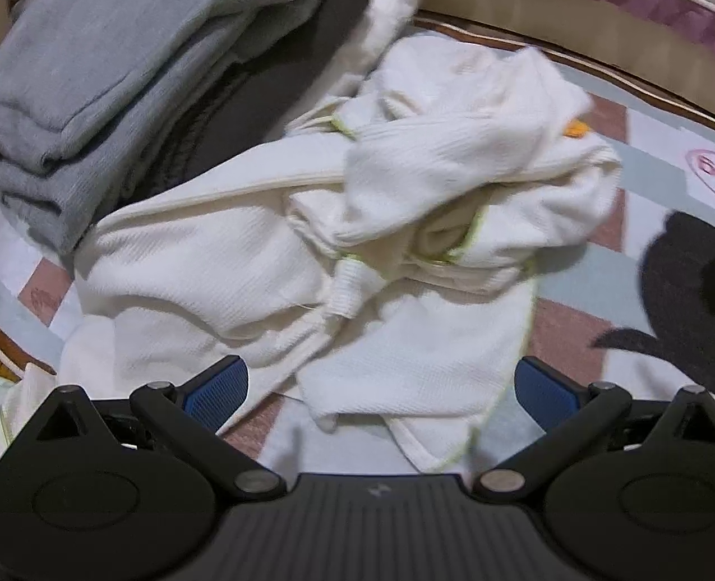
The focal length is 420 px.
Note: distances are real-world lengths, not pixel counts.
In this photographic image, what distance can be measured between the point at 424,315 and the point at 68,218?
0.237m

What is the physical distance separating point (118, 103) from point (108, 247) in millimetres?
85

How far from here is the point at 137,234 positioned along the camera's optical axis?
0.219 metres

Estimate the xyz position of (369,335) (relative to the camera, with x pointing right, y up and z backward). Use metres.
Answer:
(0.008, -0.031, -0.284)

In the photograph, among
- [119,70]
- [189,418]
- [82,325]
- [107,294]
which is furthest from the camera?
[82,325]

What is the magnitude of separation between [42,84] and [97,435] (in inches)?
9.57

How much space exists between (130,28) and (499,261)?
0.933 ft

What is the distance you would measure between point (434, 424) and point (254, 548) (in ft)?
0.724

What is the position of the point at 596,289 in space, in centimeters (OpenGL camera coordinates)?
(18.6, -0.1, -28.8)

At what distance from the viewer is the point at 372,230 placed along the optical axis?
0.213 metres

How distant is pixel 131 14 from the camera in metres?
0.203

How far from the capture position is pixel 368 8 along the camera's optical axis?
1.109 feet

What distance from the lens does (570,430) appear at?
7.3cm

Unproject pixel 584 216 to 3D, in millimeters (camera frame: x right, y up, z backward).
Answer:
(150, 48, -245)

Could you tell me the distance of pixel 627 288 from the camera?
285 millimetres

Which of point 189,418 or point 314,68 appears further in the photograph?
point 314,68

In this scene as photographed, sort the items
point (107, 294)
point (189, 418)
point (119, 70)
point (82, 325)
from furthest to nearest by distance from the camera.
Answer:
point (82, 325), point (107, 294), point (119, 70), point (189, 418)

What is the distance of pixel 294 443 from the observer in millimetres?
260

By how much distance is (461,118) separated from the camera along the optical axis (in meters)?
0.212

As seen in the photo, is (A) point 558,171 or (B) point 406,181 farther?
(A) point 558,171

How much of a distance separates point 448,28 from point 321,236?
0.370 meters

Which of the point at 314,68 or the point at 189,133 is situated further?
the point at 314,68

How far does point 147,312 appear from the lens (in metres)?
0.237
